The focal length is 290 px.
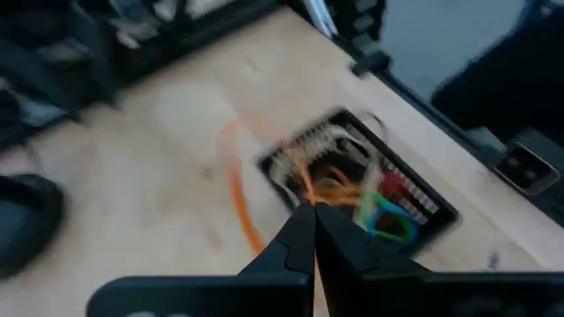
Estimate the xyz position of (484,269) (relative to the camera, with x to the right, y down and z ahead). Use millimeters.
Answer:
(179, 97, 253)

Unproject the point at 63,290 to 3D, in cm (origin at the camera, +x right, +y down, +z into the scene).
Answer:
(-23.2, 13.4, 29.6)

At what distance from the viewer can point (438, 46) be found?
4.756 feet

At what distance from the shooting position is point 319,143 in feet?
0.982

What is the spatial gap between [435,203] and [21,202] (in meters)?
0.440

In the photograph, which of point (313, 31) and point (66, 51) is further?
point (313, 31)

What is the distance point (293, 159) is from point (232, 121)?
0.425 ft

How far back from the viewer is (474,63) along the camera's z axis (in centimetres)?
66.8

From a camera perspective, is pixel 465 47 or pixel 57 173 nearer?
pixel 57 173

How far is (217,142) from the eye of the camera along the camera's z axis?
367 millimetres

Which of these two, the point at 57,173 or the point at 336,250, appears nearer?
the point at 336,250

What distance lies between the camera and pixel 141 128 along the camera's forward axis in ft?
1.303

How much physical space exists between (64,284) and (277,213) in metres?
0.237

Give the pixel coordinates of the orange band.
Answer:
[235,190]

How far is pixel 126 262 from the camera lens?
0.302 m

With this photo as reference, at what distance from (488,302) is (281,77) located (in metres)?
0.401

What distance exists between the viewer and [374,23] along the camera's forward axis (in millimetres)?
608

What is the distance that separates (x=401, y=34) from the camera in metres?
1.529
